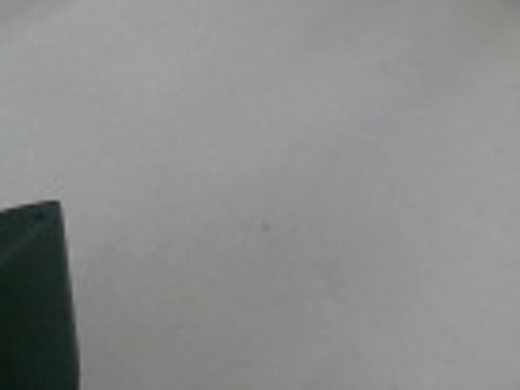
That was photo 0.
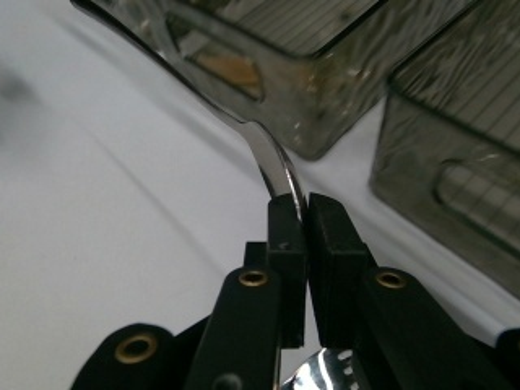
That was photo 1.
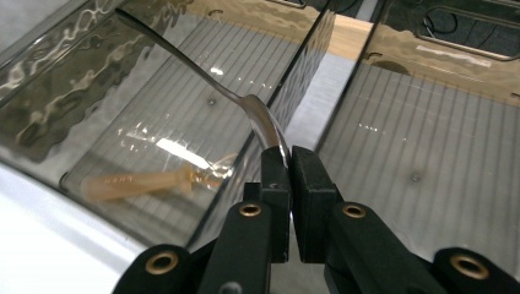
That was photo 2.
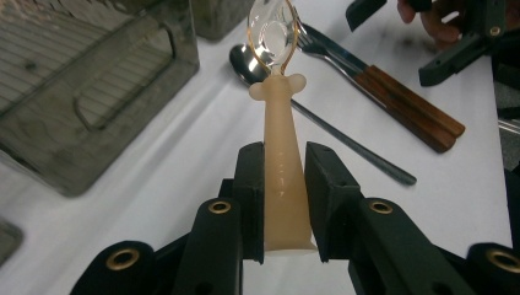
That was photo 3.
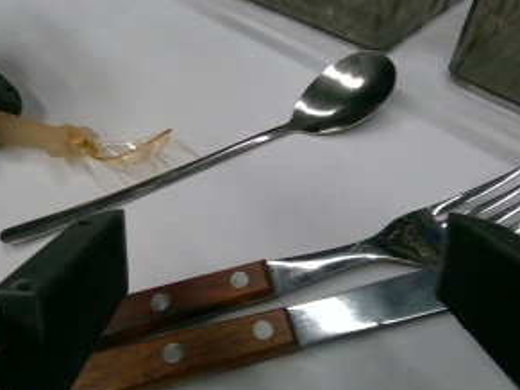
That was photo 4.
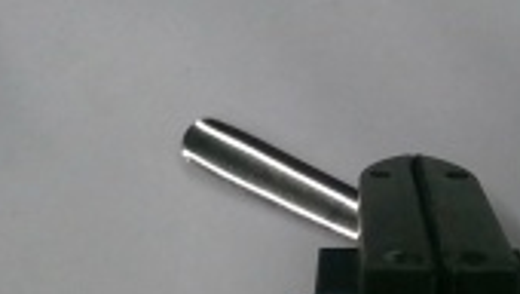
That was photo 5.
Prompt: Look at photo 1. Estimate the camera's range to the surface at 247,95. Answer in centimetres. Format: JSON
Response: {"estimate_cm": 20.9}

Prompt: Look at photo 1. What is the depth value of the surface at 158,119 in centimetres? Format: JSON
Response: {"estimate_cm": 25.7}

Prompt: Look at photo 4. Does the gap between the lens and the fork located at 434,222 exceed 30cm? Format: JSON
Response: {"estimate": false}

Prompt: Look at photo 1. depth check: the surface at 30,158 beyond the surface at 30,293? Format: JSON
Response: {"estimate": true}

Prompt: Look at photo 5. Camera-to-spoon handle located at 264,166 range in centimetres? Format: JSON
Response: {"estimate_cm": 12.2}

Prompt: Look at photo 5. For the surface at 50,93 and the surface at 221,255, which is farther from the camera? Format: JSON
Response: {"estimate": "surface at 50,93"}

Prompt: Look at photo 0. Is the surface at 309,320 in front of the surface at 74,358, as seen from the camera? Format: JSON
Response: {"estimate": false}

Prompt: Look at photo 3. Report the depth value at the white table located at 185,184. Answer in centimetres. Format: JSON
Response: {"estimate_cm": 18.2}

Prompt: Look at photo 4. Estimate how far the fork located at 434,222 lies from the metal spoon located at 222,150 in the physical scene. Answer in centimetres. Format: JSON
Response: {"estimate_cm": 9.1}

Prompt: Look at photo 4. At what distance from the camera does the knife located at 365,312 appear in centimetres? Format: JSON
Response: {"estimate_cm": 12.2}

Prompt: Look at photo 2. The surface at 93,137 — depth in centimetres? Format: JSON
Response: {"estimate_cm": 24.0}

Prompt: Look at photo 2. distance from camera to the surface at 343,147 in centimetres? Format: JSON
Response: {"estimate_cm": 22.5}

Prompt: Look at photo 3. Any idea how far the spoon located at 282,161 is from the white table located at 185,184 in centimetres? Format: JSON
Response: {"estimate_cm": 10.9}

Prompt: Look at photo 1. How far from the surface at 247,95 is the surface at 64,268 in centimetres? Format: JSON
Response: {"estimate_cm": 14.7}

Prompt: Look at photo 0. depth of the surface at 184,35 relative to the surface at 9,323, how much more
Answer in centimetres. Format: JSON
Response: {"estimate_cm": 11.1}

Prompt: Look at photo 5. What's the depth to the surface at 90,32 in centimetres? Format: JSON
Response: {"estimate_cm": 14.5}

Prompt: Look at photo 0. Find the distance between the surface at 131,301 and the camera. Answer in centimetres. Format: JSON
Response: {"estimate_cm": 15.1}

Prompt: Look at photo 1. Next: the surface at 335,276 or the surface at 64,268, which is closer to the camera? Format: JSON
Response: {"estimate": "surface at 335,276"}

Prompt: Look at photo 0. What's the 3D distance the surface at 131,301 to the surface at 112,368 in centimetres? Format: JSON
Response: {"estimate_cm": 1.3}

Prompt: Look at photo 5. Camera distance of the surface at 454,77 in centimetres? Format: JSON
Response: {"estimate_cm": 12.2}

